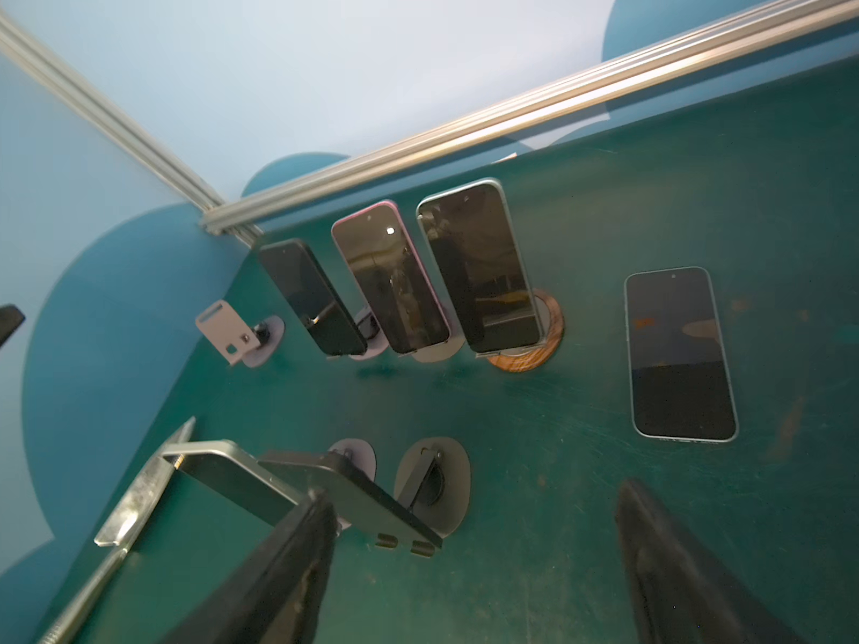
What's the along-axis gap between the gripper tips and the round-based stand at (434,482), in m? approximately 0.167 meters
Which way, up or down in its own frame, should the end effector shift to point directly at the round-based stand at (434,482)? down
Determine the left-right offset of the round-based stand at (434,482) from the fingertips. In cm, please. left 3.0 centimeters
